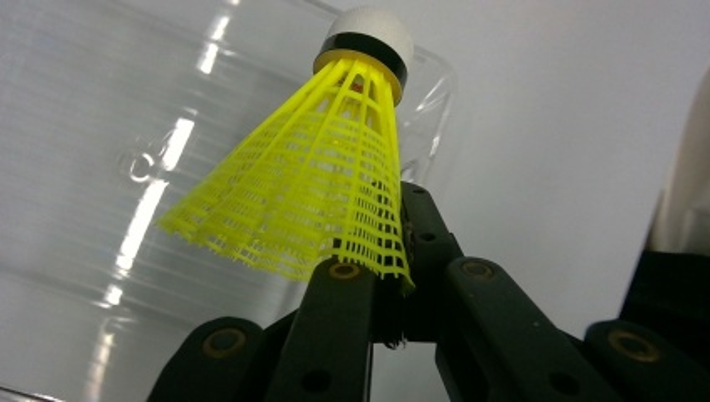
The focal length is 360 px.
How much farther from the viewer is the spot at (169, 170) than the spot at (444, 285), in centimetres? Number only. 11.9
